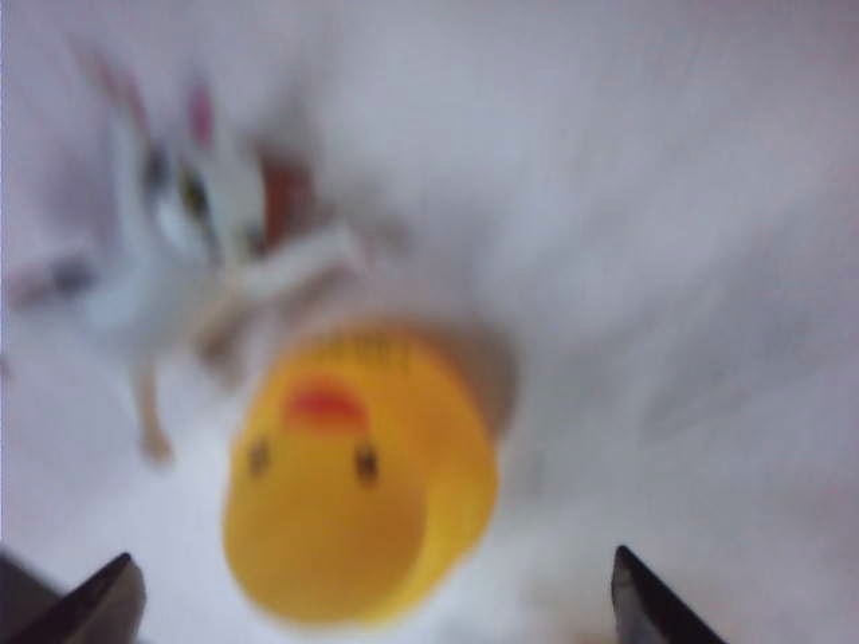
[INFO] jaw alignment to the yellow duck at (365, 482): 0.00 m left; 0.02 m up.
